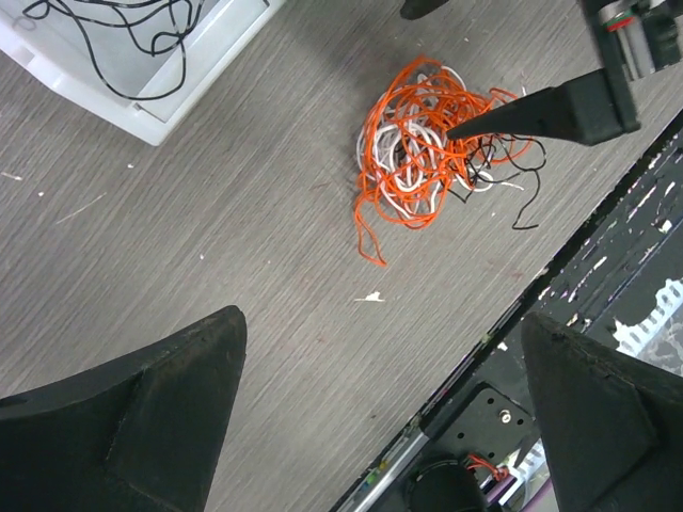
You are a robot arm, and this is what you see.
Aligning the TCP with the white rectangular plastic bin at [42, 43] requires a shift to the left.
Measured along the approach axis, the fingertips are short of the white rectangular plastic bin at [42, 43] by 12.7 cm.
